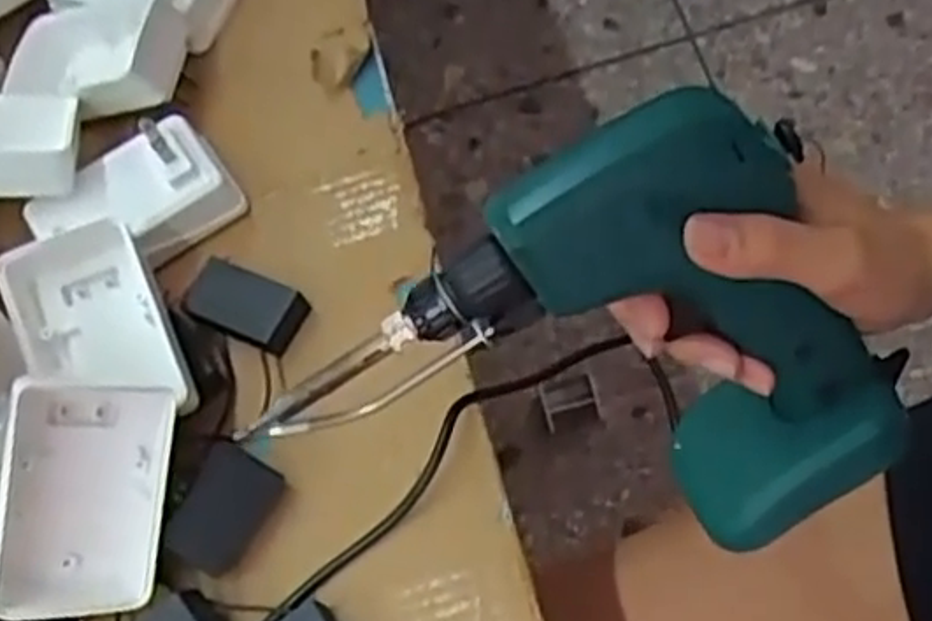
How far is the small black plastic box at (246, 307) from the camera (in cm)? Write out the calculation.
Opposite edges: (191, 283), (299, 329)
Real span: about 5.4 cm
Span in pixels = sqrt((299 - 191)^2 + (329 - 283)^2) = 117 px
Focal length: about 1070 px
Depth = focal length * real span / span in pixels = 1070 * 5.4 / 117 = 49.4 cm
